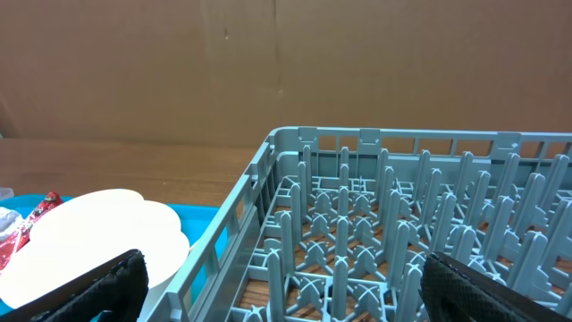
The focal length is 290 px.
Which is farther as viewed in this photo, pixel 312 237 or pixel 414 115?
pixel 414 115

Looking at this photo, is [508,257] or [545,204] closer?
[508,257]

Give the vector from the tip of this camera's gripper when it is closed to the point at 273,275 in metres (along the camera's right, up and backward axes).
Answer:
(-0.008, -0.059, -0.139)

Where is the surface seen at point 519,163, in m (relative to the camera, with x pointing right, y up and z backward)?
(0.332, -0.005, -0.404)

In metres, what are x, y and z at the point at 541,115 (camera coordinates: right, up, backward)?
(0.456, 0.078, -0.508)

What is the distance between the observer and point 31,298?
0.980 feet

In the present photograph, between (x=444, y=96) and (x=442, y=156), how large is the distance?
0.521 feet

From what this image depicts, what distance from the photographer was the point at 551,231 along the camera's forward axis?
283mm

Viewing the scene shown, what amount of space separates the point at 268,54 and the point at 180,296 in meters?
0.476

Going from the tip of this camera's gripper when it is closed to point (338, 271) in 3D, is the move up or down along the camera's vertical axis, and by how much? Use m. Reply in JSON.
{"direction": "down", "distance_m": 0.050}

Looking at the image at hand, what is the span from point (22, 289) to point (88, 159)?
0.394 m

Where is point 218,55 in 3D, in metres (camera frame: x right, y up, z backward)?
(-0.131, 0.210, -0.584)

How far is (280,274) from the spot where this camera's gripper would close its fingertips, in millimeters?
150

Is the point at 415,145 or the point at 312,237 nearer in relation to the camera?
the point at 312,237

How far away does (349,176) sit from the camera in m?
0.477

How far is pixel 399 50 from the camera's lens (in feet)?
1.677

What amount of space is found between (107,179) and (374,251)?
1.636 ft

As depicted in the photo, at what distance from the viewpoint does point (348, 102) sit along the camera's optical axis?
0.570 m

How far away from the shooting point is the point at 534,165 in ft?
1.321

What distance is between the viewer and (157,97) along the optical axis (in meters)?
0.657

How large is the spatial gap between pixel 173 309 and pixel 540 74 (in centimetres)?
62.9

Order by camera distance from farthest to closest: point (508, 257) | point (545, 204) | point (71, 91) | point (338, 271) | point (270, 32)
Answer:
point (71, 91) → point (270, 32) → point (545, 204) → point (508, 257) → point (338, 271)

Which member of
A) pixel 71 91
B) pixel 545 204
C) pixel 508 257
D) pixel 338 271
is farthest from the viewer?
pixel 71 91

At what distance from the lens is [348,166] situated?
44.5 cm

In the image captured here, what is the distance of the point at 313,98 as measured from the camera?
0.582m

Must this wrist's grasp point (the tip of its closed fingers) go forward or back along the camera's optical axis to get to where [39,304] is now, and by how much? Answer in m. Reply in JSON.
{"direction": "back", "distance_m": 0.034}

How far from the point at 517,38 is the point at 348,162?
341 mm
